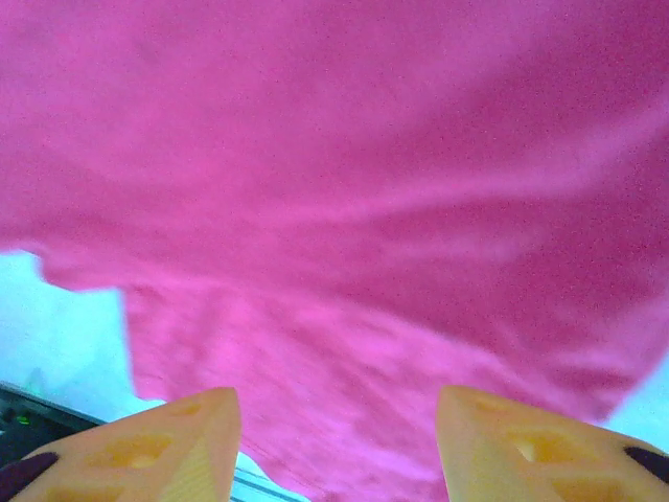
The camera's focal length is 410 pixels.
So how far is point (545, 473) from point (275, 350) in cm? Digits only. -> 14.4
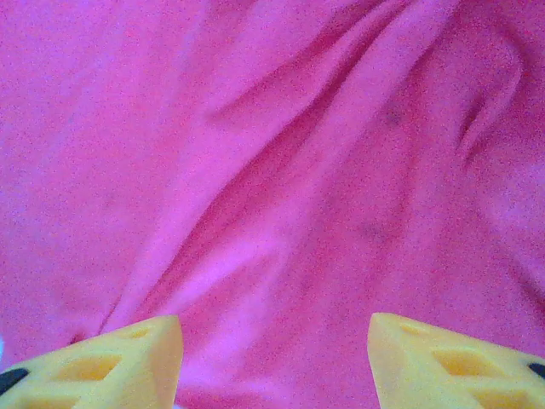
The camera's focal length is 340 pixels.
So how far is point (105, 33) from point (226, 338) in cm? Digits only. -> 23.3
